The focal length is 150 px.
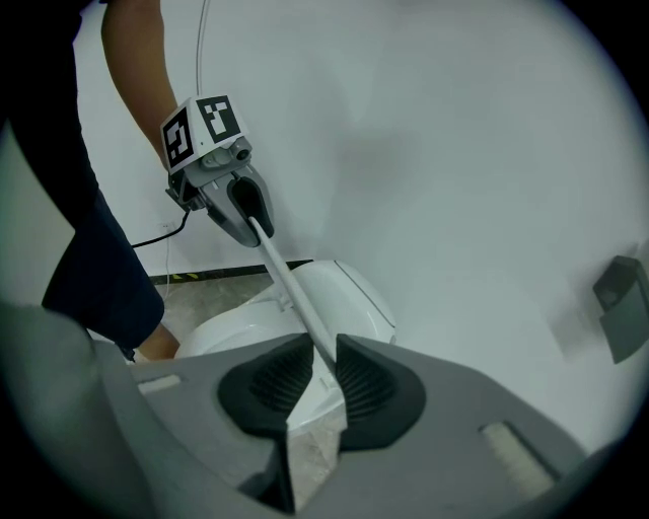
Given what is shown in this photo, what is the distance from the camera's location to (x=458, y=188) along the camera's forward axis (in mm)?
341

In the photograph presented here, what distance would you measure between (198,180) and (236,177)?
0.06m

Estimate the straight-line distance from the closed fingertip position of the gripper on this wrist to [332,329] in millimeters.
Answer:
372

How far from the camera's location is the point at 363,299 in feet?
1.23

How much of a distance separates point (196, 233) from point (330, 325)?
0.84 m

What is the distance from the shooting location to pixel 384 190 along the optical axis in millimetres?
585

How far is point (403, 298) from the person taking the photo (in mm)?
548

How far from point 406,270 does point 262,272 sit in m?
0.96

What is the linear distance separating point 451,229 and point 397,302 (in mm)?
341

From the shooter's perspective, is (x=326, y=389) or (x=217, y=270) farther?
(x=217, y=270)

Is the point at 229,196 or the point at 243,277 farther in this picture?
the point at 243,277

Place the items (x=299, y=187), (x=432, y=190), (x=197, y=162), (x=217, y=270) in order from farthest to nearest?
(x=217, y=270) → (x=299, y=187) → (x=432, y=190) → (x=197, y=162)

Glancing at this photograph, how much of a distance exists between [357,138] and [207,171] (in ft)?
2.67

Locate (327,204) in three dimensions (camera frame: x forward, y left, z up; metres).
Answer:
(0.950, -0.015, 0.348)

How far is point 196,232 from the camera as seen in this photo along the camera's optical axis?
27.27 inches

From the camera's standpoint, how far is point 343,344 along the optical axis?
0.327ft

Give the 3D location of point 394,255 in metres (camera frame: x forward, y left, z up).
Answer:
(0.574, -0.278, 0.010)

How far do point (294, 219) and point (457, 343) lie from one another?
983 millimetres

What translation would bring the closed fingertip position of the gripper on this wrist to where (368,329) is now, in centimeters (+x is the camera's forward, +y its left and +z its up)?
(24.3, -11.5, -12.3)

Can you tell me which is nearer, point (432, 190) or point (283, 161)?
point (432, 190)

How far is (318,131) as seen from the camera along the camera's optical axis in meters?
0.62

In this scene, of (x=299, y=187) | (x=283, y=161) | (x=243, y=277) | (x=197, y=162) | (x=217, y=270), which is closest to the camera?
(x=197, y=162)

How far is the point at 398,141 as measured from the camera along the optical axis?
48.8 cm

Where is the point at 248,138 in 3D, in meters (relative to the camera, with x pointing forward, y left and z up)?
(0.531, 0.333, 0.528)

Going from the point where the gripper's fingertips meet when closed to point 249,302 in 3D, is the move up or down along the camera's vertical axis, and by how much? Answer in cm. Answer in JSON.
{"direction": "down", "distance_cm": 9.7}

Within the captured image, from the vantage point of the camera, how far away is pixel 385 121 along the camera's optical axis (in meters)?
0.51

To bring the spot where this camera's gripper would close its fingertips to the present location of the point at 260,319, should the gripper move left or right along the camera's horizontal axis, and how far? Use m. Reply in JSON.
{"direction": "left", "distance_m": 0.191}
